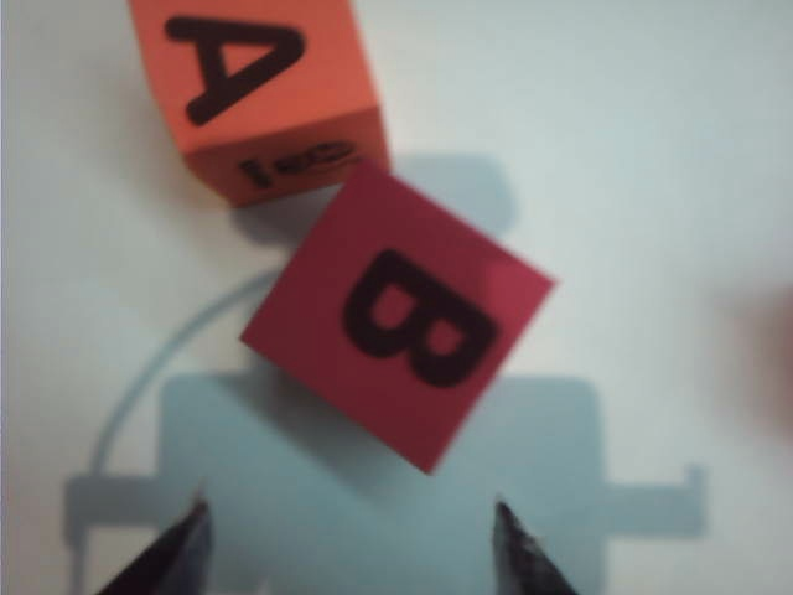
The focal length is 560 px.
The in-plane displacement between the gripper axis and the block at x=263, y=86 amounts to 24 millimetres left and 56 millimetres up.
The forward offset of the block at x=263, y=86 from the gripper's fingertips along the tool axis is 70 millimetres.
